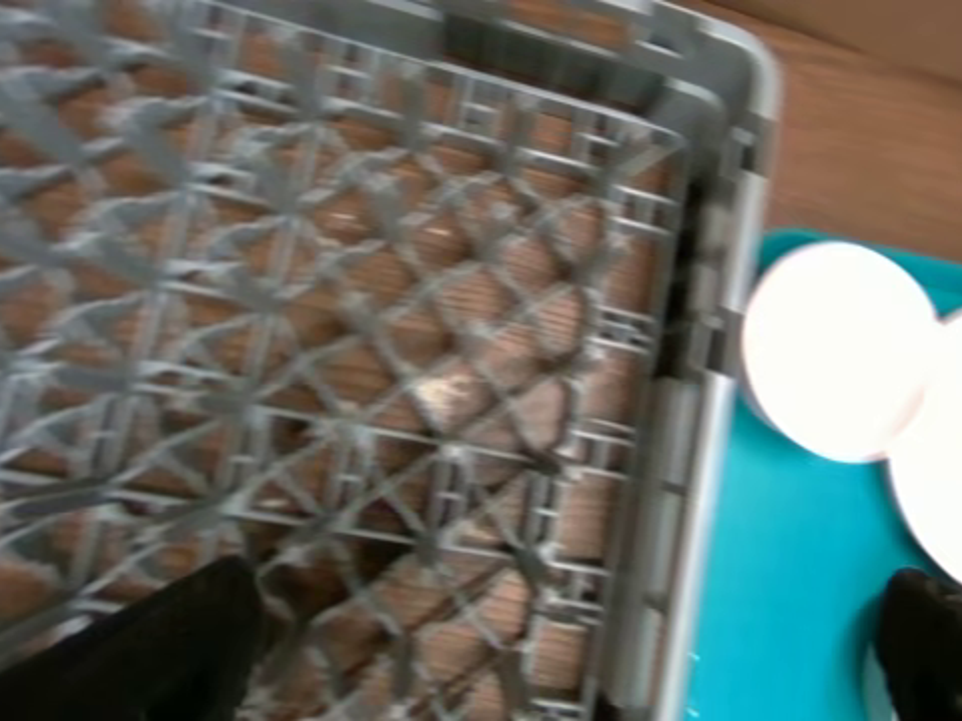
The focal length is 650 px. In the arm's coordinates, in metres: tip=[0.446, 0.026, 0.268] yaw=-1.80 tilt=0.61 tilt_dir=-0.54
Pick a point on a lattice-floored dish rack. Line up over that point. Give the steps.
Lattice-floored dish rack: pixel (345, 233)
Where the gripper would land: (468, 484)
Offset right in the picture ≈ -0.069 m
Offset up in the picture ≈ 0.134 m
Picture right, in the arm's axes = (cos(yaw), sin(yaw)) = (cos(-1.80), sin(-1.80)) = (-0.227, -0.974)
Picture up, in the arm's axes = (-sin(yaw), cos(yaw)) = (0.974, -0.227)
Move = offset right × picture right + offset up × picture up = -0.069 × (-0.227, -0.974) + 0.134 × (0.974, -0.227) = (0.146, 0.037) m
Goal = tip + move = (0.446, 0.026) + (0.146, 0.037) = (0.592, 0.063) m
Distance to move = √(0.146² + 0.037²) = 0.151 m
Lined up before moving (within 0.02 m)? 0.151 ≥ 0.02, so no
